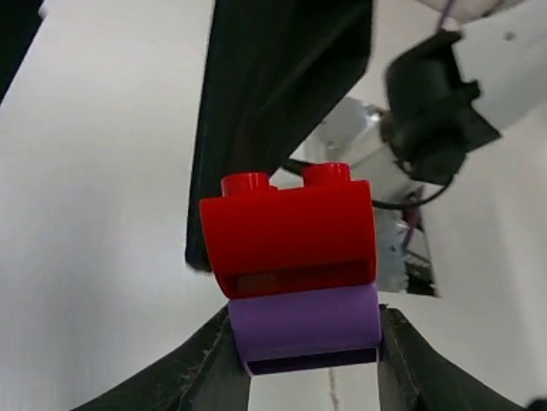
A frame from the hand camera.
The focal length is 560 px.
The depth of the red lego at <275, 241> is eleven centimetres.
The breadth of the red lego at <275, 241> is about three centimetres.
